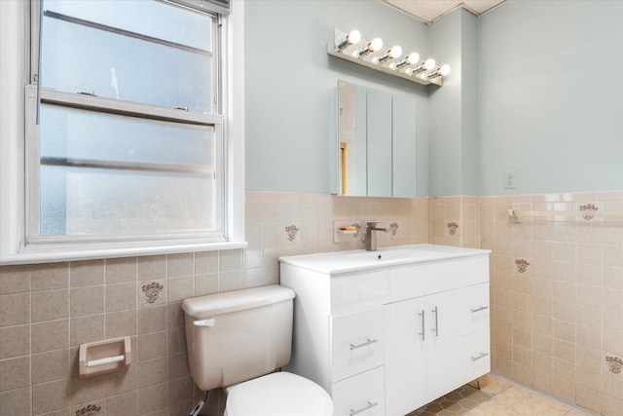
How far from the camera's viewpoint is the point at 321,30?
5.95 feet

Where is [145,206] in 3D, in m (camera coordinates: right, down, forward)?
(-0.72, -0.01, 1.43)

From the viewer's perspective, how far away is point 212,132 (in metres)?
1.57

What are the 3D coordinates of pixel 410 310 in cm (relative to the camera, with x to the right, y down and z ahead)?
(46, 48, 155)

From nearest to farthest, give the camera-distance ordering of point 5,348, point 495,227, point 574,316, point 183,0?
point 5,348 → point 183,0 → point 574,316 → point 495,227

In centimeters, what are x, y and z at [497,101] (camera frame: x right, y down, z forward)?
(119, -68, 211)

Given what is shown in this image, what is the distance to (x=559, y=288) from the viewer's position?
183 cm

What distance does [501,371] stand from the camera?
2098 mm

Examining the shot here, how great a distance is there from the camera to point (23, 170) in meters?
1.18

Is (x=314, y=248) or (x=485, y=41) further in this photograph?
(x=485, y=41)

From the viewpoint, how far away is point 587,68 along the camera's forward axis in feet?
5.64

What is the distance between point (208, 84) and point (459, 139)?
5.06ft

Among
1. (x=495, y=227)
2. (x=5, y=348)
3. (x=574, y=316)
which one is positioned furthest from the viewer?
(x=495, y=227)

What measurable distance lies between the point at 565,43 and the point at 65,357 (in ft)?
9.01

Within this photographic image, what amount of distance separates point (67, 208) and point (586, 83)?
8.21ft

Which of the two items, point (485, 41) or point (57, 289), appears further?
point (485, 41)

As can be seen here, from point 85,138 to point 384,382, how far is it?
1.61 metres

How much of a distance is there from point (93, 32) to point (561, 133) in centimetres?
231

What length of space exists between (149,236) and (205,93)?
71cm

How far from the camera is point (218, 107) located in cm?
157

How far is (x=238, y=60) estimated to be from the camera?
154 centimetres

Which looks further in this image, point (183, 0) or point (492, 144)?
point (492, 144)

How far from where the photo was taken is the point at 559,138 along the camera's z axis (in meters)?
1.82
